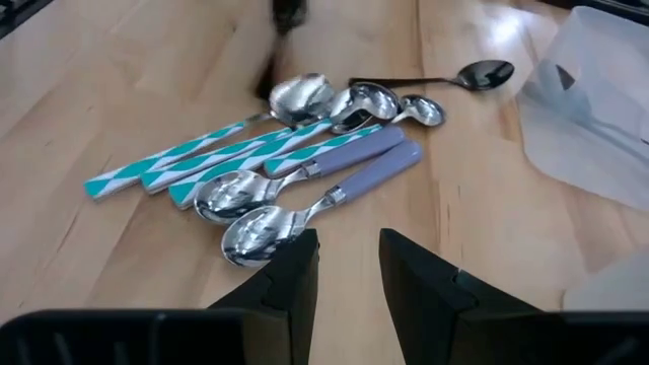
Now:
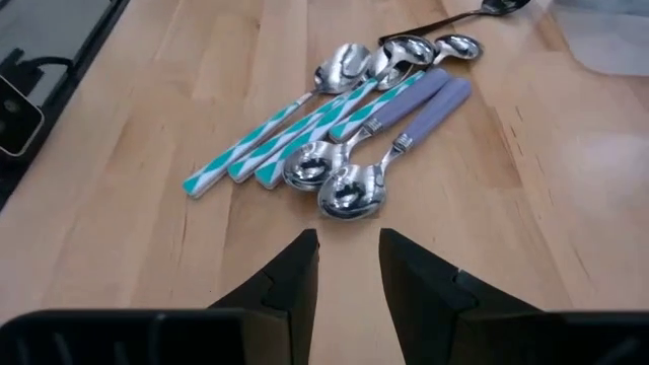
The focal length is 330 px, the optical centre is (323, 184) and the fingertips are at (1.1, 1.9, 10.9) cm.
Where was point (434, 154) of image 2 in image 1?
[364, 215]
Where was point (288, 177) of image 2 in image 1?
[197, 206]
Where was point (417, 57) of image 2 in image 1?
[379, 109]
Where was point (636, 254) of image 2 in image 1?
out of view
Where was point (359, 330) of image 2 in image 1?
out of view
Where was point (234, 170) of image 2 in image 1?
[148, 179]
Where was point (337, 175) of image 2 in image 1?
[252, 215]
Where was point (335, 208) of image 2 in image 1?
[234, 252]
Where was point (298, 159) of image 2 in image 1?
[212, 190]
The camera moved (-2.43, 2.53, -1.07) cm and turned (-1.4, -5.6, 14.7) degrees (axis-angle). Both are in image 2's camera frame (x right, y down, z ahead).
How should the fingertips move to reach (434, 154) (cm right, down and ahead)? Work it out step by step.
Match in image 1: (364, 215)
Lens distortion: small
Corrected for the turn = (364, 215) rotated by (1.4, 5.6, -14.7) degrees = (402, 192)
Shift in y = 192 - 154 = 38 px
Pixels from centre = 192 - 184 = 8 px
Depth = (focal length * move down - pixels from centre * move ahead) / shift = (330 * 2.53 - 8 * (-1.07)) / 38 = (834.9 - (-8.56)) / 38 = 843.46 / 38 = 22.2 cm
Right of the camera = (x - centre x) * depth / focal length = (434 - 323) * 22.2 / 330 = 7.5 cm
Down from the camera = (y - centre y) * depth / focal length = (154 - 184) * 22.2 / 330 = -2.0 cm
From the fingertips = (right, down, depth) - fingertips = (7.5, -2.0, 22.2) - (1.1, 1.9, 10.9) = (6.4, -3.9, 11.3) cm
Between the fingers? no
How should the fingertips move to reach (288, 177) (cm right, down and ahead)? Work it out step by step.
Match in image 1: (197, 206)
Lens distortion: small
Corrected for the turn = (197, 206) rotated by (1.4, 5.6, -14.7) degrees = (241, 224)
Shift in x = 241 - 288 = -47 px
Pixels from centre = 241 - 323 = -82 px
Depth = (focal length * move right - pixels from centre * move ahead) / shift = (330 * (-2.43) - (-82) * (-1.07)) / (-47) = (-801.9 - 87.74) / (-47) = -889.64 / (-47) = 18.9 cm
Right of the camera = (x - centre x) * depth / focal length = (288 - 323) * 18.9 / 330 = -2.0 cm
Down from the camera = (y - centre y) * depth / focal length = (177 - 184) * 18.9 / 330 = -0.4 cm
From the fingertips = (right, down, depth) - fingertips = (-2.0, -0.4, 18.9) - (1.1, 1.9, 10.9) = (-3.1, -2.3, 8.0) cm
Between the fingers? no
